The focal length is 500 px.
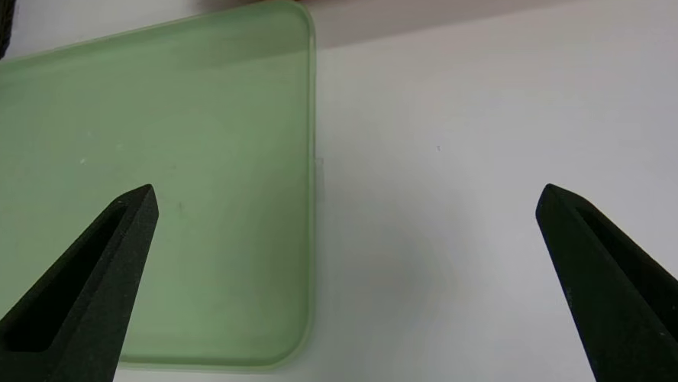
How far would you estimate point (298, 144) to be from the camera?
34.8 centimetres

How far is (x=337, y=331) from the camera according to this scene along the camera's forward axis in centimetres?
30.3

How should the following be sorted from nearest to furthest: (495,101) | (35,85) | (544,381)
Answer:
(544,381) < (495,101) < (35,85)

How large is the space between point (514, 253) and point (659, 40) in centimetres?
15.3

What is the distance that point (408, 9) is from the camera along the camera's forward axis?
361 millimetres

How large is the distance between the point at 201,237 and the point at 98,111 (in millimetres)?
157

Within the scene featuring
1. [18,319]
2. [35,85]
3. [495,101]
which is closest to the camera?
[18,319]

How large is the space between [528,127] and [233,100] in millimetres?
206

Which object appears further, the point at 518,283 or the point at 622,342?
the point at 518,283

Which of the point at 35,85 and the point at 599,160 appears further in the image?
the point at 35,85

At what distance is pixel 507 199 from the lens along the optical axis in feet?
0.99

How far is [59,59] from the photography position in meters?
0.43

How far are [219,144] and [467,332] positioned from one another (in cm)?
21.4

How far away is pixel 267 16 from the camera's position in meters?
0.39

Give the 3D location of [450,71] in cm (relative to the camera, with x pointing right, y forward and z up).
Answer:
(7.2, 33.8, 7.8)

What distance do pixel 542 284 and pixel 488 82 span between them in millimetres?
131

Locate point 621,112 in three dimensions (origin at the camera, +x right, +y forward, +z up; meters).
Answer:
(0.163, 0.302, 0.045)

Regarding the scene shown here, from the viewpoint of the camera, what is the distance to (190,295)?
33.4 cm

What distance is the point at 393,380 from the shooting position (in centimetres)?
28.6

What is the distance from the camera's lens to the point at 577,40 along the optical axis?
12.69 inches

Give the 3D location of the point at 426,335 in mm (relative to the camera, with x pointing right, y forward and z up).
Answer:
(51, 289, -84)

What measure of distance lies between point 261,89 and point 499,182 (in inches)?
7.11

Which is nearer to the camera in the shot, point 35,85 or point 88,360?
point 88,360
